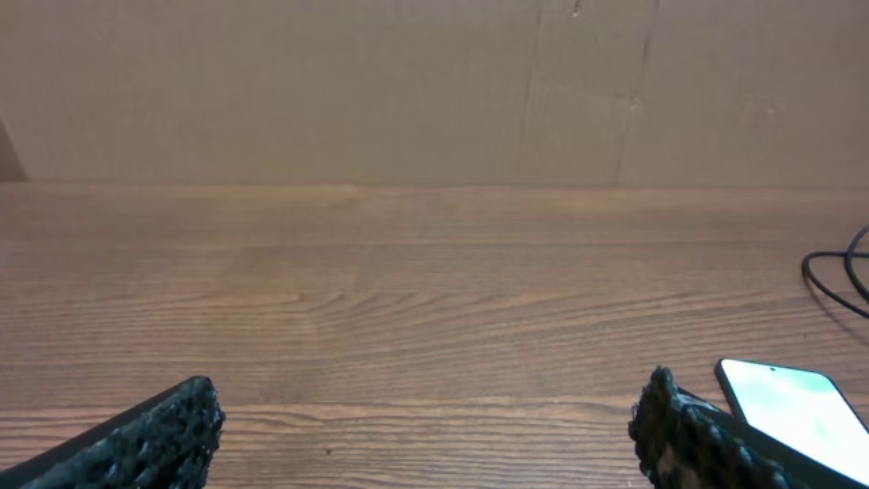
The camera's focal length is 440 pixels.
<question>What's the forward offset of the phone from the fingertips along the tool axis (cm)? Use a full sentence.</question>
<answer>The phone lies ahead of the gripper tips, along the gripper axis, by 15.4 cm.</answer>
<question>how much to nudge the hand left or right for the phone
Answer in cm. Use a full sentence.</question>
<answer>Relative to the jaws, the side-to-side position of the phone is 24.3 cm right.</answer>
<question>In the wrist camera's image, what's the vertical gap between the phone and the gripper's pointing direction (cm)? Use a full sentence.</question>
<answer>The TCP, moving up or down in the tool frame to center on the phone, needs to go 15.7 cm down.</answer>
